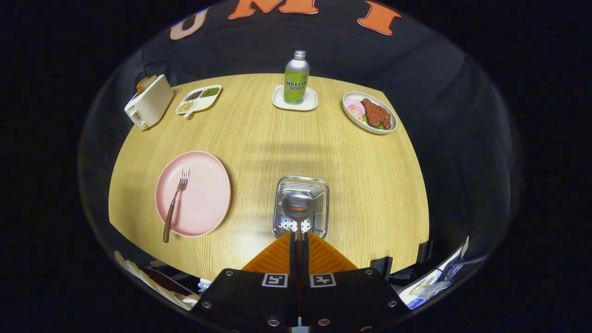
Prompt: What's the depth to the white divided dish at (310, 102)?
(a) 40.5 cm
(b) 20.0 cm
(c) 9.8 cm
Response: a

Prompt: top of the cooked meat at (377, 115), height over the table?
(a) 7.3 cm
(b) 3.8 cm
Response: b

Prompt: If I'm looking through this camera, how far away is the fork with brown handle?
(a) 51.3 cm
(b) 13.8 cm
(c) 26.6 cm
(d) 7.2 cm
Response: c

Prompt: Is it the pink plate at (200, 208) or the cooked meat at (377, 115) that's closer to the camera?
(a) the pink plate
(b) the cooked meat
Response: a

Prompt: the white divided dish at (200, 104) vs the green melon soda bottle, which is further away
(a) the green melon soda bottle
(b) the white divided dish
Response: b

